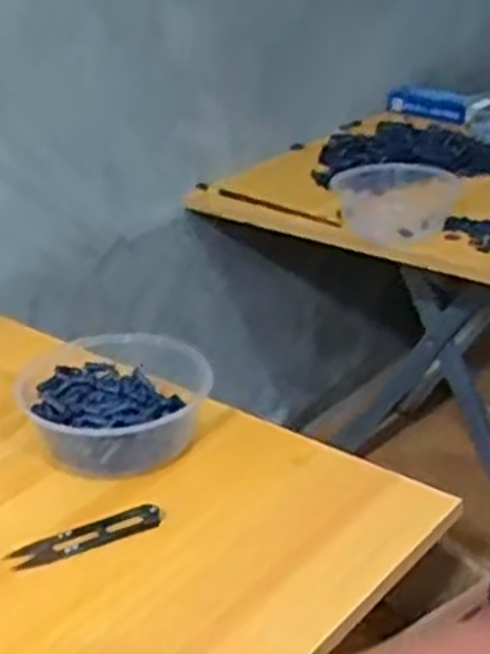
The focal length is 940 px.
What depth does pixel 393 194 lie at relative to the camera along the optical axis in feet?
3.39

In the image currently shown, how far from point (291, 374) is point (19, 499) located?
884 mm

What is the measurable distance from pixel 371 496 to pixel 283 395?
34.88 inches

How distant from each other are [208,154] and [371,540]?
750 mm

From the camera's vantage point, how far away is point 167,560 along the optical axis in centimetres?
57.2

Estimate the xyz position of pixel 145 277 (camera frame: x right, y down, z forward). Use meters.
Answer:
(-0.132, -0.064, 1.244)

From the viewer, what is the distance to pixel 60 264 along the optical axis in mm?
1108

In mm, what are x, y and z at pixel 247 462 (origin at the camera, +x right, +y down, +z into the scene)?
(2, 93, 636)

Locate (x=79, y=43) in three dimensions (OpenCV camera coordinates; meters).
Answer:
(-0.169, -0.286, 0.976)

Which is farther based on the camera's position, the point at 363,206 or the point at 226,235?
the point at 226,235

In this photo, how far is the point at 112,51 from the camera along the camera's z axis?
1008 mm

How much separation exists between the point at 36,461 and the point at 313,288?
2.587 feet

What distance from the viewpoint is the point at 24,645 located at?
0.51m

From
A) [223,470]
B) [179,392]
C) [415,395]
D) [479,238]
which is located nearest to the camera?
[223,470]

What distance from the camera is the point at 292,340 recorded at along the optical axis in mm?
1448

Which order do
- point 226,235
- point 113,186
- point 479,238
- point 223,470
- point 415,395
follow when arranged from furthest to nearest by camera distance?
point 415,395 > point 226,235 > point 113,186 > point 479,238 > point 223,470

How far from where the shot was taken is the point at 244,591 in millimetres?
551

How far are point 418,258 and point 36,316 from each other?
46.2 centimetres

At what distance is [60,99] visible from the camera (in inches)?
38.59

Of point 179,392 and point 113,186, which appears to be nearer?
point 179,392

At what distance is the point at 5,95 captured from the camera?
3.069 feet

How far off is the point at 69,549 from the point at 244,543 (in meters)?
0.11

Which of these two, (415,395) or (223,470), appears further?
(415,395)
